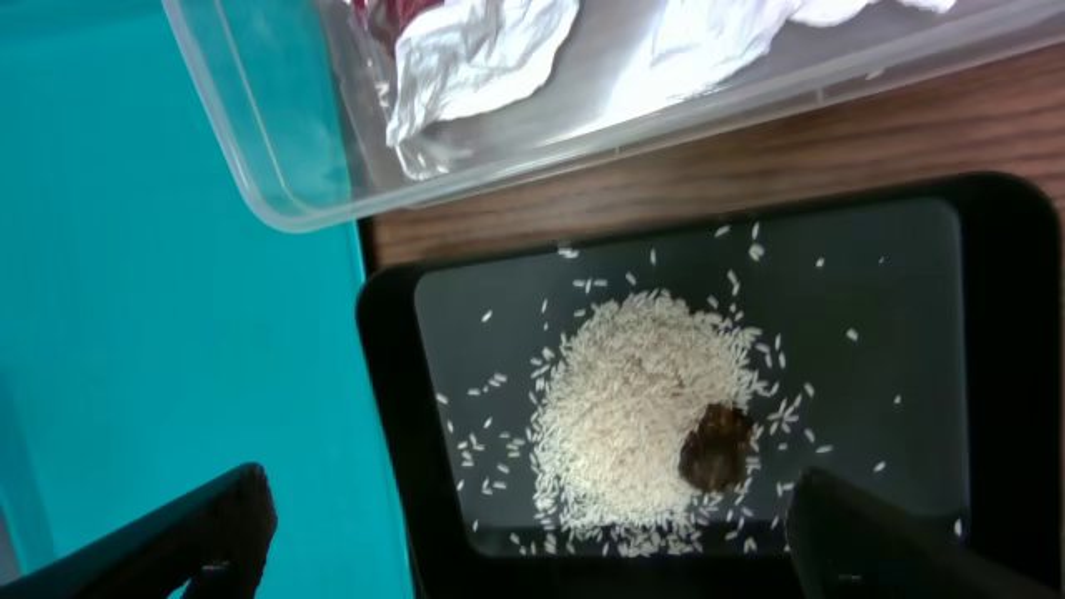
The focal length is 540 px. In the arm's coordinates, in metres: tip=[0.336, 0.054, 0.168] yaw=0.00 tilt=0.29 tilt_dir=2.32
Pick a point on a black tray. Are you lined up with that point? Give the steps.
Black tray: at (929, 243)
Where the gripper would land: (602, 294)
Gap right in the image ≈ 0.137 m
Gap up in the image ≈ 0.029 m
Image right, in the arm's axes = (cos(yaw), sin(yaw)) = (cos(0.00), sin(0.00)) = (1.000, 0.000)
Image up, in the arm's axes = (-sin(yaw), cos(yaw)) = (0.000, 1.000)
Move = gap right · image right + gap up · image up = 0.137 · (1.000, 0.000) + 0.029 · (0.000, 1.000) = (0.137, 0.029) m
Goal = tip + move = (0.336, 0.054) + (0.137, 0.029) = (0.473, 0.083) m
Distance to move = √(0.137² + 0.029²) = 0.140 m
Lined up (within 0.02 m)? 0.140 ≥ 0.02, so no
